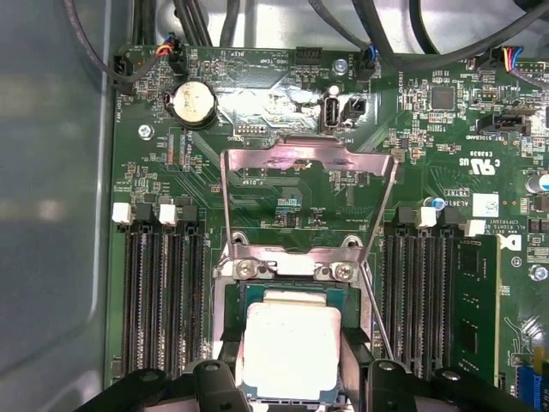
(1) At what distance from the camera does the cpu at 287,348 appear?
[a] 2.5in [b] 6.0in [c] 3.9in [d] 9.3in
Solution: b
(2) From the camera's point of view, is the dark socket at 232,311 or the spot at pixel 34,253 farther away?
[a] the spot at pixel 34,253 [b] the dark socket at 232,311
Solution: b
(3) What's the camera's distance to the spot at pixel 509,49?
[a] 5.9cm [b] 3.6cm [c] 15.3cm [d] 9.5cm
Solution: c
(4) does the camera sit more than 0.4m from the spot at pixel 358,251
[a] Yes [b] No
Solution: b
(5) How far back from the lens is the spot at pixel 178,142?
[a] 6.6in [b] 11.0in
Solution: a
